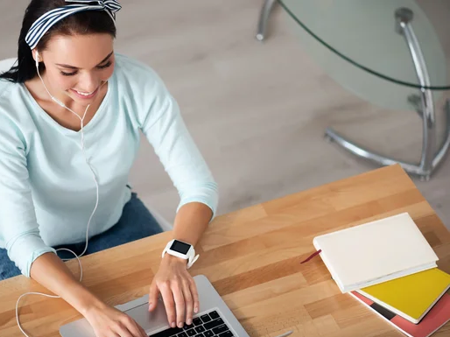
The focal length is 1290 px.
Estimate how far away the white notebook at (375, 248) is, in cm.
271.8
